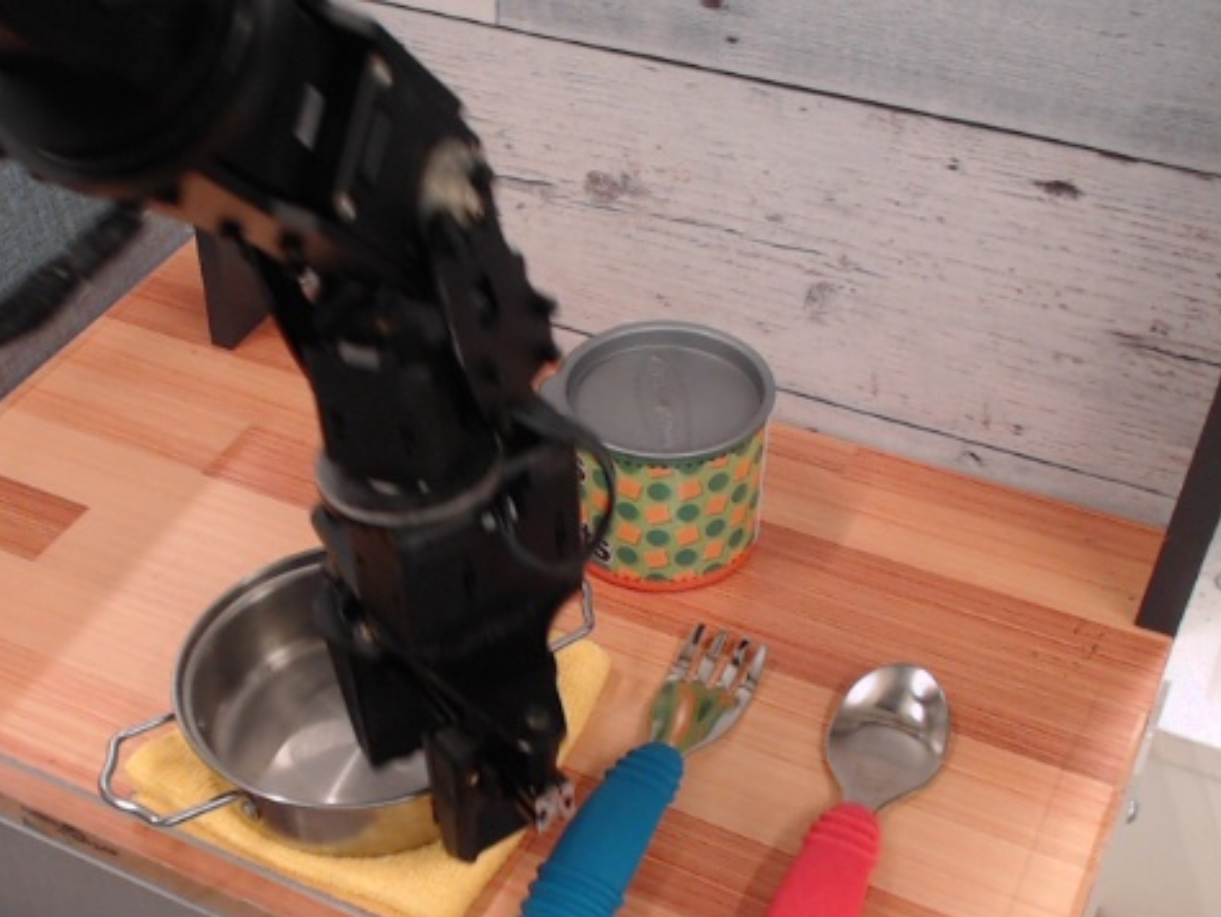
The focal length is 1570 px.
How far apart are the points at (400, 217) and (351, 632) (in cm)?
14.0
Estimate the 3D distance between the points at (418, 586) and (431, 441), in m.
0.038
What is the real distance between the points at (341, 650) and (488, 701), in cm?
6.2
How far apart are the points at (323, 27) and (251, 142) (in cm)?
2.7
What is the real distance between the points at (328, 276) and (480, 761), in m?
0.111
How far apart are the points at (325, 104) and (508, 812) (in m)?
0.190
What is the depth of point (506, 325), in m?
0.308
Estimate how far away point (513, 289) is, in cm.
30.7
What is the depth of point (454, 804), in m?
0.361
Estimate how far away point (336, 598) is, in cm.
38.8
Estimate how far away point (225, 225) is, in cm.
26.2
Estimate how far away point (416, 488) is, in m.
0.321
